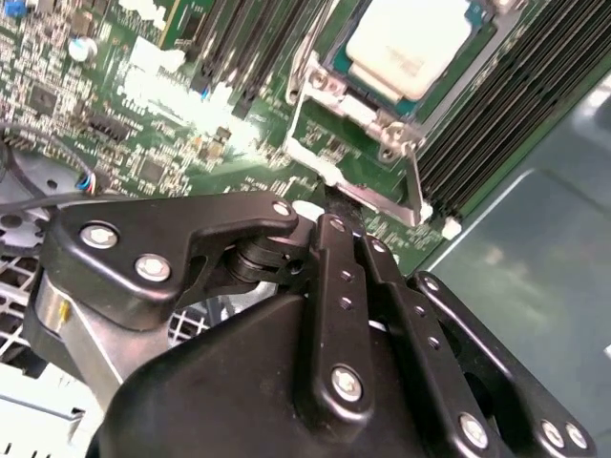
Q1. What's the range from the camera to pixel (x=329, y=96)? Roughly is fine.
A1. About 7 inches

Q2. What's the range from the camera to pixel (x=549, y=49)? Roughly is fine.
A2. About 7 inches

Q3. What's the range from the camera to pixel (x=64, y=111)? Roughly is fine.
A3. About 7 inches

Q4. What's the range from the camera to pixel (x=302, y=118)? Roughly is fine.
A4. About 7 inches

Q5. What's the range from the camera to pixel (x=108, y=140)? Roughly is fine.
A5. About 8 inches

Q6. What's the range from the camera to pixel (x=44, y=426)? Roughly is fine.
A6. About 7 inches

